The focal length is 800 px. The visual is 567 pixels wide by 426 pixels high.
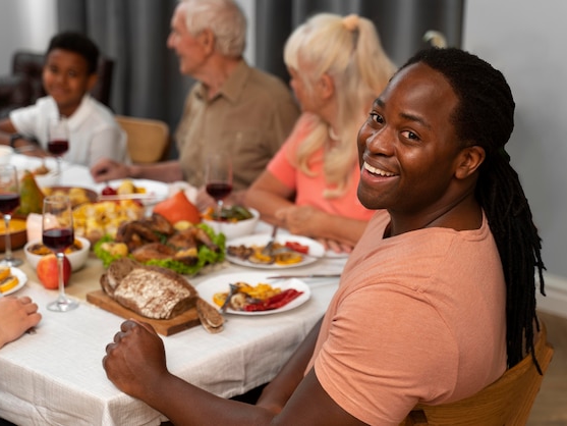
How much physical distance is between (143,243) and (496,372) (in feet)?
3.34

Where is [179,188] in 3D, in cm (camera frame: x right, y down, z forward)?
(-36, -9, 275)

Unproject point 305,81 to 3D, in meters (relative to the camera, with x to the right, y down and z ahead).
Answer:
(0.07, -0.43, 2.60)

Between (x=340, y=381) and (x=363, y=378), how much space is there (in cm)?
4

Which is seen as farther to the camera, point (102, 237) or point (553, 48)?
point (553, 48)

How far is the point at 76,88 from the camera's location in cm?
367

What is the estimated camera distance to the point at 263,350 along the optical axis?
1.67 m

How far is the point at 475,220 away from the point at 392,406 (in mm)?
365

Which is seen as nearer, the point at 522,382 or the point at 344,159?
the point at 522,382

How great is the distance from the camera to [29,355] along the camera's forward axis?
1.55 meters

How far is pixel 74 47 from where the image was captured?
12.0 ft

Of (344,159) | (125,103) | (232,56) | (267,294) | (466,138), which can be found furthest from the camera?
(125,103)

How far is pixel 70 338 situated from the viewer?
161 cm

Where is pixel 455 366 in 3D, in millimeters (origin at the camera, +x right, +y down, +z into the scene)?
(268, 239, 1251)

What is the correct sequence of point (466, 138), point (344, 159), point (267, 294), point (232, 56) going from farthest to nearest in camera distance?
point (232, 56) → point (344, 159) → point (267, 294) → point (466, 138)

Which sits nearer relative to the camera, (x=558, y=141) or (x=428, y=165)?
(x=428, y=165)

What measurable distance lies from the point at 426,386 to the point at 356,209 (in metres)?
1.32

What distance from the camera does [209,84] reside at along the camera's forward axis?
3428 mm

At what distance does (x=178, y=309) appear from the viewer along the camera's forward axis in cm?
168

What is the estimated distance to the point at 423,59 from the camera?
134cm

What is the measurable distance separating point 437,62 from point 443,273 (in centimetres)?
35

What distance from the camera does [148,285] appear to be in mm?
1718

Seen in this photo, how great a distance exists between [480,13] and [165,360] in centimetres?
273
